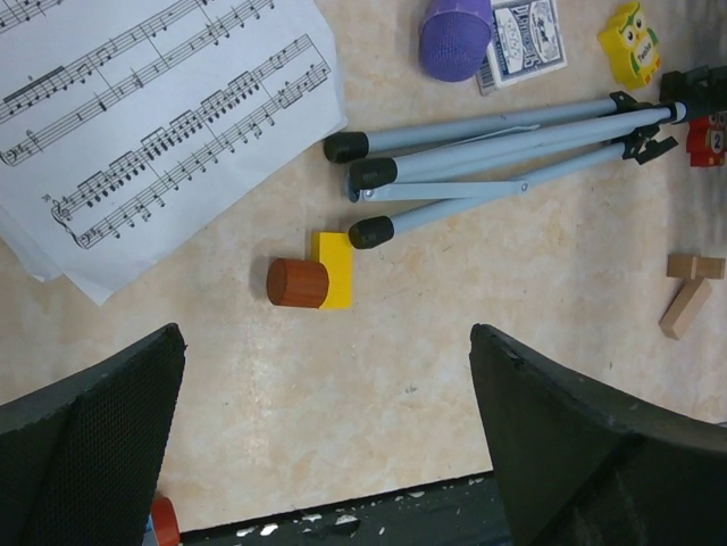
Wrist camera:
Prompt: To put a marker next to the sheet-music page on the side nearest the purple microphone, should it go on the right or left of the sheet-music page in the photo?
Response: right

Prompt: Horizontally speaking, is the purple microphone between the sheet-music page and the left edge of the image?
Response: no

